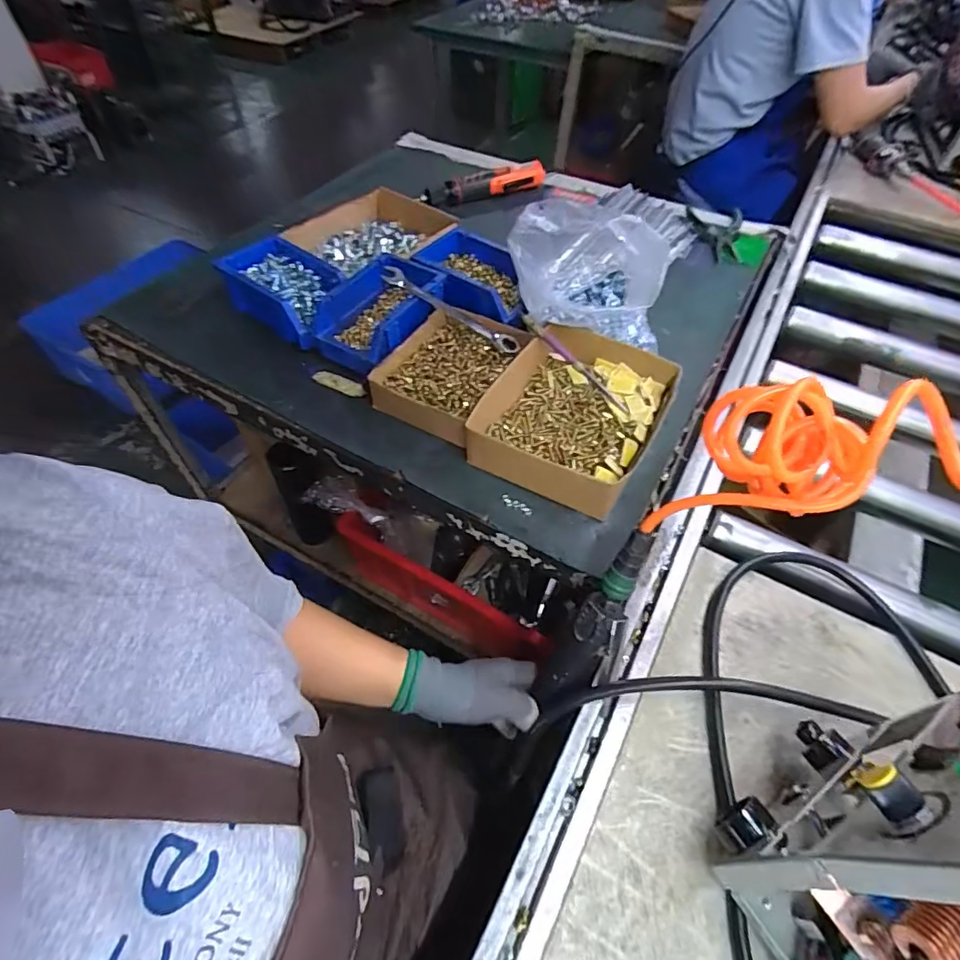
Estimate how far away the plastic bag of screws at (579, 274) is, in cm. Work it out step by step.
Edges: (506, 246), (662, 287)
Actual size across the view ≈ 18.9 cm
Apparent size = sqrt((662 - 506)^2 + (287 - 246)^2) = 161 px
Focal length ≈ 530 px
Depth = focal length * actual size / apparent size = 530 * 18.9 / 161 = 62.2 cm
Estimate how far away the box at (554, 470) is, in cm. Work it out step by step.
Edges: (495, 379), (644, 449)
Actual size across the view ≈ 18.2 cm
Apparent size = sqrt((644 - 495)^2 + (449 - 379)^2) = 165 px
Depth = focal length * actual size / apparent size = 530 * 18.2 / 165 = 58.5 cm
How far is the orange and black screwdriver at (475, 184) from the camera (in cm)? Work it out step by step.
Edges: (419, 199), (545, 172)
Actual size across the view ≈ 22.9 cm
Apparent size = sqrt((545 - 419)^2 + (199 - 172)^2) = 129 px
Depth = focal length * actual size / apparent size = 530 * 22.9 / 129 = 94.1 cm
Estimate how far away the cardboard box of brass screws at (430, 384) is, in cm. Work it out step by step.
Edges: (481, 316), (416, 428)
Actual size across the view ≈ 15.6 cm
Apparent size = sqrt((481 - 416)^2 + (428 - 316)^2) = 129 px
Depth = focal length * actual size / apparent size = 530 * 15.6 / 129 = 64.1 cm
